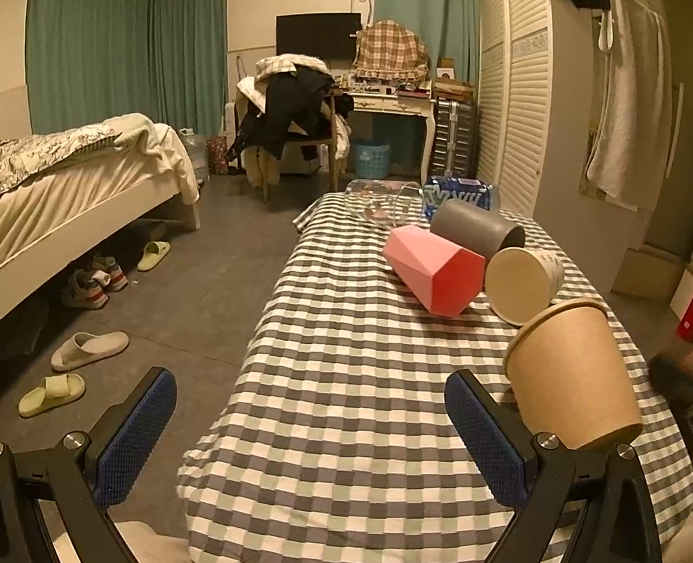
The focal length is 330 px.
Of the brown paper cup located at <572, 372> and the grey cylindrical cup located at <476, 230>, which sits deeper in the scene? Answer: grey cylindrical cup
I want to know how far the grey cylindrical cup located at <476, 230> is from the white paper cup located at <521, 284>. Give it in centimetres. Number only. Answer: 8.4
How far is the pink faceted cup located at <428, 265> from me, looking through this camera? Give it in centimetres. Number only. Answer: 27.1
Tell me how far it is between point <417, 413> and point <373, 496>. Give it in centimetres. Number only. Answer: 6.7
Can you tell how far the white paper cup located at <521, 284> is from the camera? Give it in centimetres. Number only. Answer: 27.2
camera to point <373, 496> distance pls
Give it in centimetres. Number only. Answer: 15.3
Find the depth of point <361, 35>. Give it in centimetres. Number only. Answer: 210.0
